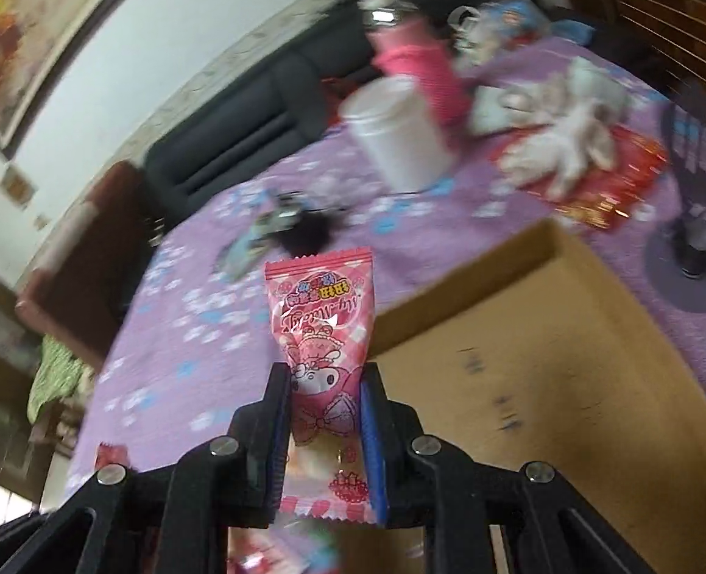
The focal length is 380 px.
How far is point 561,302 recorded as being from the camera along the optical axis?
236 mm

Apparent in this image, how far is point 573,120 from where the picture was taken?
27.2 cm

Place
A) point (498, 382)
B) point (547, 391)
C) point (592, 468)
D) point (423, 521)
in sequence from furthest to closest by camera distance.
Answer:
point (498, 382)
point (547, 391)
point (592, 468)
point (423, 521)

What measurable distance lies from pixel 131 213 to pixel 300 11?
1.221 meters

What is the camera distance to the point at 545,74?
38.5cm

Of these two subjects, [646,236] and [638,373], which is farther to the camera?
[646,236]

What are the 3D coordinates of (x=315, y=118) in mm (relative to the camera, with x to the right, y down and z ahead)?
(-131, -627, 1293)

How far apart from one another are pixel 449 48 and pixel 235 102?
0.862m

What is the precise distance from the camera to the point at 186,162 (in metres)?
1.482

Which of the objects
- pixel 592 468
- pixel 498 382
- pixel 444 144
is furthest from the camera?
pixel 444 144

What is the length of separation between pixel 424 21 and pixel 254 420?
447mm

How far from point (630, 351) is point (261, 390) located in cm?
30.7

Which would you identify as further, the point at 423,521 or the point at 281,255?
the point at 281,255

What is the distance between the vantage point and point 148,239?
161.6 centimetres

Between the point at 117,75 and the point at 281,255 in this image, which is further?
the point at 117,75

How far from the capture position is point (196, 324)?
479 mm

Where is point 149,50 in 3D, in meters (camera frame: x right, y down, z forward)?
(-0.922, -1.094, 1.289)

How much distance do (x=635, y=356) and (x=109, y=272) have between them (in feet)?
5.684

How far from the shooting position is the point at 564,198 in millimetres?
273

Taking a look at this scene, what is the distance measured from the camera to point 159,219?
5.386 feet

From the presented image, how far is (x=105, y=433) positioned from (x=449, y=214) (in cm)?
54.4

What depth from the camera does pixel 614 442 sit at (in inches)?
6.39

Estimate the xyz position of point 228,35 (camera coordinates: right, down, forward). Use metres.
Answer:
(-0.525, -1.094, 1.296)
